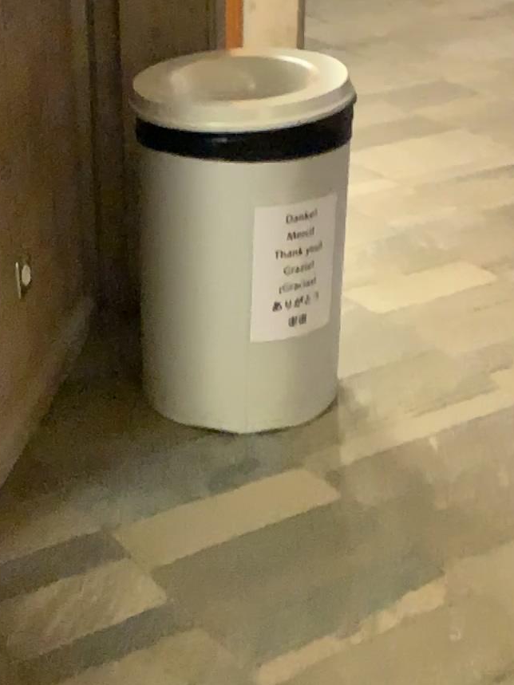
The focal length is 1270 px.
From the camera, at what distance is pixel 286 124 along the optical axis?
244 cm

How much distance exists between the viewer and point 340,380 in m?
2.94

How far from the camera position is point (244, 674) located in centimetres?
202

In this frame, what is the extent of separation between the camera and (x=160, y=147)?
8.15 feet

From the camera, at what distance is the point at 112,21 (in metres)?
2.93

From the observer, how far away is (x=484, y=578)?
2273mm

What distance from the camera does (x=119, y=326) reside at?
319 cm

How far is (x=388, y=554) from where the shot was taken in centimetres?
234

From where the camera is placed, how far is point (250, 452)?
265 centimetres
